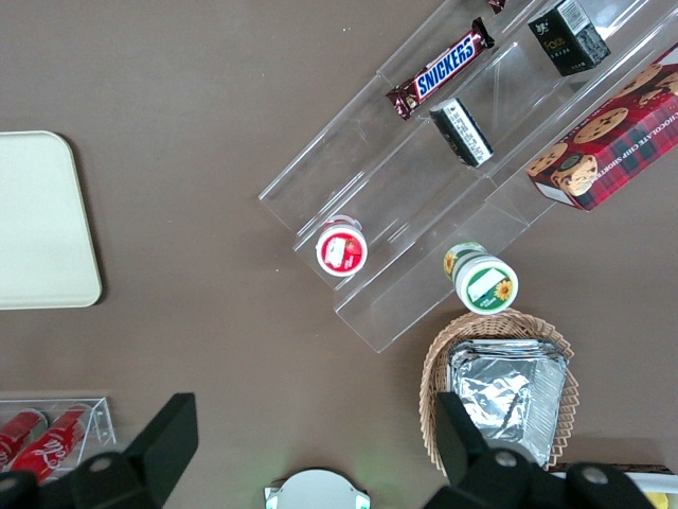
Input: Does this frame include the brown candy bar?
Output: Yes
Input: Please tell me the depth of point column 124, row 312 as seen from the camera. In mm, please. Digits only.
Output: 641
